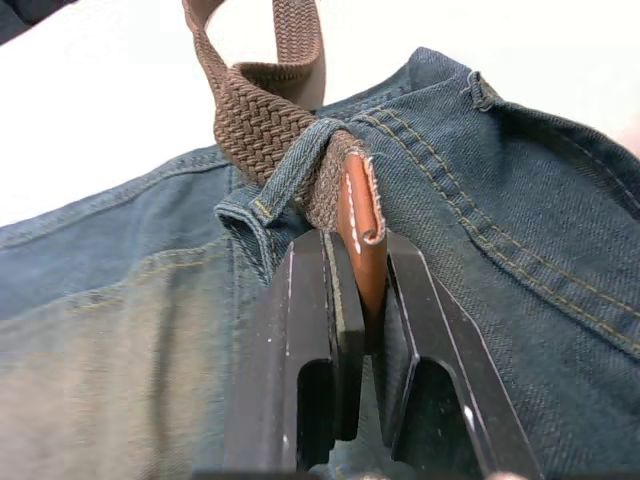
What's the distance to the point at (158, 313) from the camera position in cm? 15.3
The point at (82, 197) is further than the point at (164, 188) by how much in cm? 3.2
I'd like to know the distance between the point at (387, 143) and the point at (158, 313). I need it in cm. 10.6
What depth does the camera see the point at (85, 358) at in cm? 15.2
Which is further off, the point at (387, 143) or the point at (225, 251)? point at (225, 251)
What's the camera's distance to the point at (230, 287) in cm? 15.5
